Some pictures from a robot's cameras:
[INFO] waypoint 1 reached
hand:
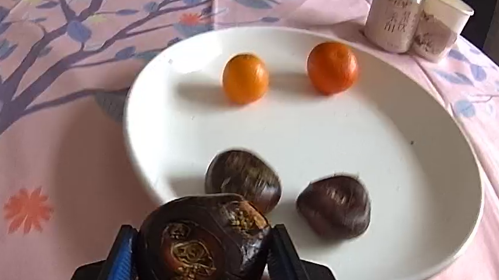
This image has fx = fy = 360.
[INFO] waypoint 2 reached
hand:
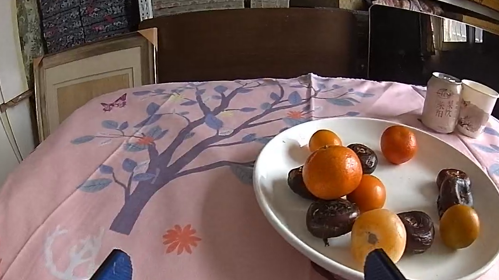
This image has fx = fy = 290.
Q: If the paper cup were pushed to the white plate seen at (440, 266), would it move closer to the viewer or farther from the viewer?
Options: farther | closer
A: closer
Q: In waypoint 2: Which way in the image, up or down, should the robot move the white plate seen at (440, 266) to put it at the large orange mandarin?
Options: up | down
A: up
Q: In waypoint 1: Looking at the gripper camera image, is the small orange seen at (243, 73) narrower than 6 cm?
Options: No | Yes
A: Yes
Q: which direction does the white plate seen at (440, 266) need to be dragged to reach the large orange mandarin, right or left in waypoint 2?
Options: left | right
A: left
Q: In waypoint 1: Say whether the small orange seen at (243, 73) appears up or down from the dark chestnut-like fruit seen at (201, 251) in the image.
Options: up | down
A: up
